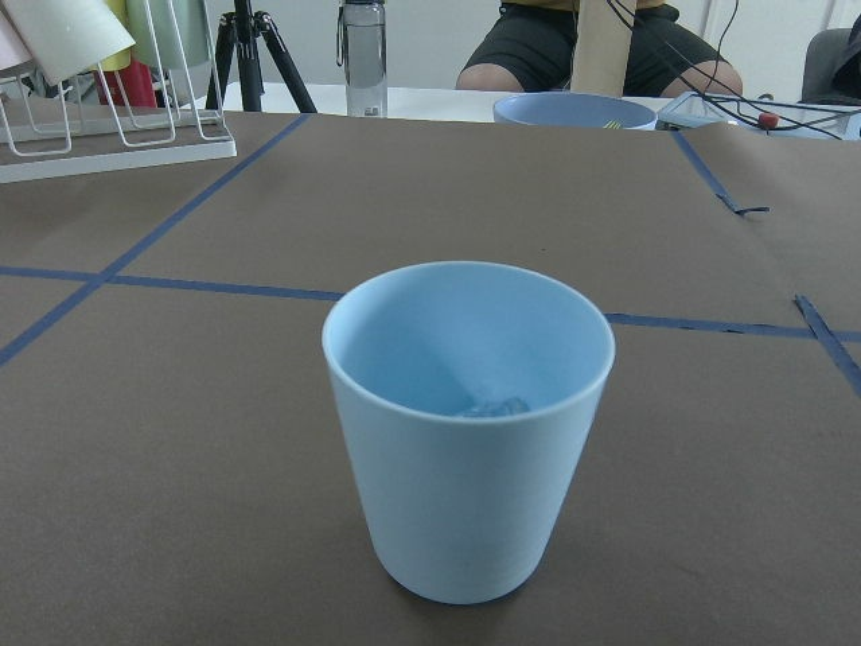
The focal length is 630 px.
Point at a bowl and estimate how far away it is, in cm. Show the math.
Position in the image: (536, 108)
Edge pixels: (494, 105), (655, 113)
Apparent size = sqrt((655 - 494)**2 + (113 - 105)**2) = 161 px
True size ~ 19.7 cm
Distance from the camera = focal length * true size / apparent size = 630 * 19.7 / 161 = 77.1 cm
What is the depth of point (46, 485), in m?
0.233
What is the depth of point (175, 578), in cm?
20.1
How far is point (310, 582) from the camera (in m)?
0.201
